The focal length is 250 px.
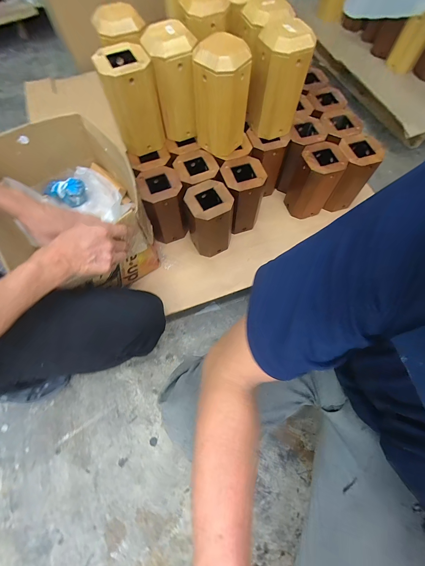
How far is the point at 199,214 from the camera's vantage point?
53.2cm

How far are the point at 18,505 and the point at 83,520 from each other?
16.5cm

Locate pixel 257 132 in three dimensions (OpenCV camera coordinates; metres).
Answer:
(0.115, -0.382, 0.633)

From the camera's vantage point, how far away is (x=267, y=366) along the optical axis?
218mm

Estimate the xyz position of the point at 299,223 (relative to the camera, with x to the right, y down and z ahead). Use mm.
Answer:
(257, -174, 737)

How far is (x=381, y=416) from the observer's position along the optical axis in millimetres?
335

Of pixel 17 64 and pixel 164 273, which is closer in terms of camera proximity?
pixel 164 273

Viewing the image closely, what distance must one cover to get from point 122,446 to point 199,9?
1014 millimetres

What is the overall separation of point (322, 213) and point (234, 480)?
717mm

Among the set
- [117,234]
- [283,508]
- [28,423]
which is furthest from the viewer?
[28,423]

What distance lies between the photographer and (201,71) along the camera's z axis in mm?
463

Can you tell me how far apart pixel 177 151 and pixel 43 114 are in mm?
741

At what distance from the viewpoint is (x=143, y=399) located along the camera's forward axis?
0.653 meters

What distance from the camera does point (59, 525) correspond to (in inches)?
22.00

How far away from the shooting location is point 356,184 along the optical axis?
2.180 feet

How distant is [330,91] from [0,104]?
1.404 meters

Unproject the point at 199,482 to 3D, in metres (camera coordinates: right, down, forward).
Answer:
(-0.011, 0.166, 0.208)

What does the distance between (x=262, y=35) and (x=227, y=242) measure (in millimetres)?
419

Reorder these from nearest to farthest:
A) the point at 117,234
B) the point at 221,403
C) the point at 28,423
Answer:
the point at 221,403 < the point at 117,234 < the point at 28,423

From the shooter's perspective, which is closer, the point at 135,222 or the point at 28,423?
the point at 135,222

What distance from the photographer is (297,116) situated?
2.196 feet

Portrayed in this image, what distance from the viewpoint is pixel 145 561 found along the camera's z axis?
21.17 inches

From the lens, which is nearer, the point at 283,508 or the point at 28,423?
the point at 283,508
